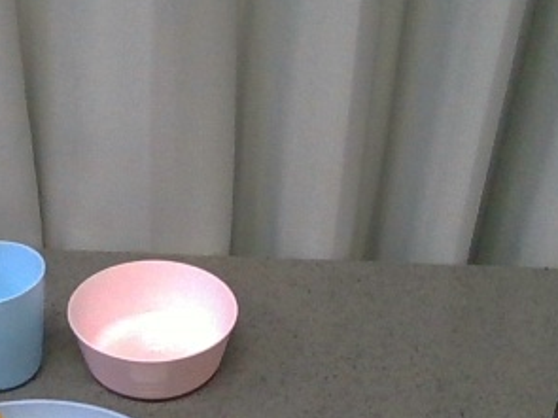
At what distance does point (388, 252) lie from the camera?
73.3 centimetres

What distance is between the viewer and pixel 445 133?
660mm

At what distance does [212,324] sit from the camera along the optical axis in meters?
0.550

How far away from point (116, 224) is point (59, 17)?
0.189 metres

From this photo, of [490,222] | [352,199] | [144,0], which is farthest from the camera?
[490,222]

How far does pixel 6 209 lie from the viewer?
650 mm

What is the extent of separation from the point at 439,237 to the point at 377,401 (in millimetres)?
220

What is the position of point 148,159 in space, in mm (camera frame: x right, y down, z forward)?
(-111, -42, 634)

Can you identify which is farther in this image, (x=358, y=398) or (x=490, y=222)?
(x=490, y=222)

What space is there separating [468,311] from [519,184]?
0.139 m

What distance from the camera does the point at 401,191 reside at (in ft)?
2.311

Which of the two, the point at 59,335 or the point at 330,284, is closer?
the point at 59,335

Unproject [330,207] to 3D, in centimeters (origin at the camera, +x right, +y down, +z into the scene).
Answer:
(4.3, -0.1, 67.6)

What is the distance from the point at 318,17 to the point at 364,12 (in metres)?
0.034

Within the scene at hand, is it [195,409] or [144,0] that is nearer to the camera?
[195,409]

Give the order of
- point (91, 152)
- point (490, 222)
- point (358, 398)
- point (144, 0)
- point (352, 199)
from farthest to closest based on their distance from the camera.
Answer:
point (490, 222) > point (352, 199) > point (91, 152) > point (144, 0) > point (358, 398)

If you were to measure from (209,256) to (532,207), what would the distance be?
0.290 metres

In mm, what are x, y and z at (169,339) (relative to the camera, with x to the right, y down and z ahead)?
(-83, 99, 563)

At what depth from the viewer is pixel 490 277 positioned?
2.260 ft

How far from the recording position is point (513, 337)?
0.608 meters

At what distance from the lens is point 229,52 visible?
2.011 feet

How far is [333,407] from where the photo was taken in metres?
0.515

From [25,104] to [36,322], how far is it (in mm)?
210
